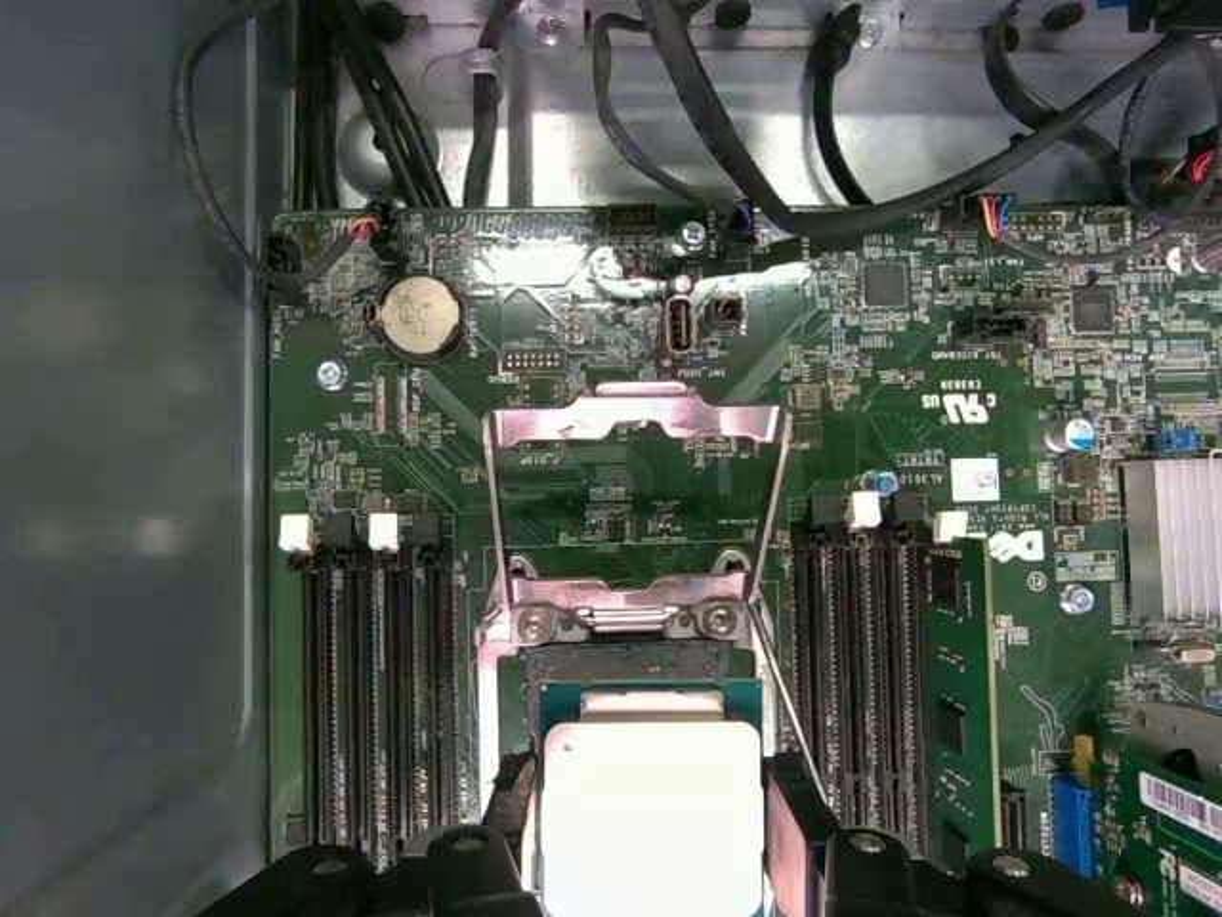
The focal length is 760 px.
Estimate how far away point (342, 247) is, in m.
0.180
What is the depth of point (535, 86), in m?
0.216
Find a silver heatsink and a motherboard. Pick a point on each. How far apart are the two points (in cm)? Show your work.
Silver heatsink: pixel (1173, 495), depth ≈ 19.3 cm
Motherboard: pixel (927, 438), depth ≈ 20.2 cm
Offset across the image ≈ 6.3 cm
Depth offset = 20.2 − 19.3 = 0.9 cm
Distance = √(offset across the image² + depth offset²) = √(6.3² + 0.9²) = 6.4 cm
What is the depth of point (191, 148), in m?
0.155
